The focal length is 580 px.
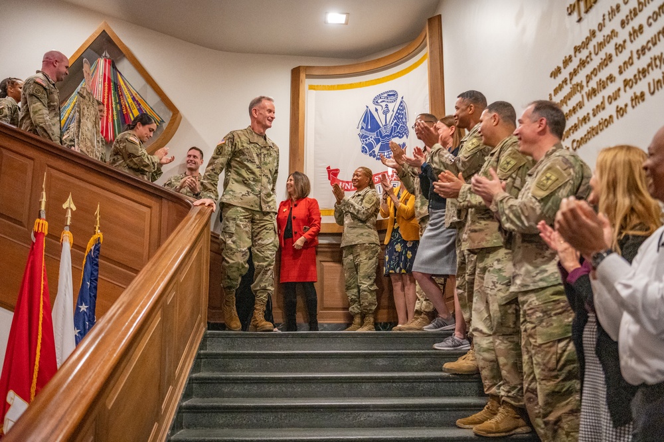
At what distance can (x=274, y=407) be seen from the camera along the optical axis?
2.93m

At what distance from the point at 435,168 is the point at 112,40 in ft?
13.4

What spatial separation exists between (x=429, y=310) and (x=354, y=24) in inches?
127

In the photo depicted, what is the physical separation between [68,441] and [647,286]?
56.2 inches

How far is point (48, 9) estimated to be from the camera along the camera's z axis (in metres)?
5.66

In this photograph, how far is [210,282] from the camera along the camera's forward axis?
5004mm

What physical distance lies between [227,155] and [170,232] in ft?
2.38

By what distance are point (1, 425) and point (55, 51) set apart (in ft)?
9.88

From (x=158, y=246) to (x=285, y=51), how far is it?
133 inches

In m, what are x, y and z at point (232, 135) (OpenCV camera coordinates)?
(-0.75, -0.65, 4.44)

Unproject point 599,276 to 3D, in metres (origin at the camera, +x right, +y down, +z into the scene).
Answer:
(0.63, 0.13, 1.37)

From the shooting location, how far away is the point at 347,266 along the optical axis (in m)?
5.15

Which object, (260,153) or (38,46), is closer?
(260,153)

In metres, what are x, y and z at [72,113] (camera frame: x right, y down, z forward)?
(-2.40, -1.00, 5.42)

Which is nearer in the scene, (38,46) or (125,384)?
(125,384)

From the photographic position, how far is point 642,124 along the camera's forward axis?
234 centimetres

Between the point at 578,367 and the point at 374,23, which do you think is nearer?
the point at 578,367

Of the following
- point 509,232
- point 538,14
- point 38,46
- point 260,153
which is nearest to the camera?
point 509,232

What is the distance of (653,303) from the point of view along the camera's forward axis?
1273 millimetres

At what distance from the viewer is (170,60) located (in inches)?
248

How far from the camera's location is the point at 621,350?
1.41 meters

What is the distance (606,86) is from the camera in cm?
267

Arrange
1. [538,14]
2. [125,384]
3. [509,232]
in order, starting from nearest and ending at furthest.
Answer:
1. [125,384]
2. [509,232]
3. [538,14]
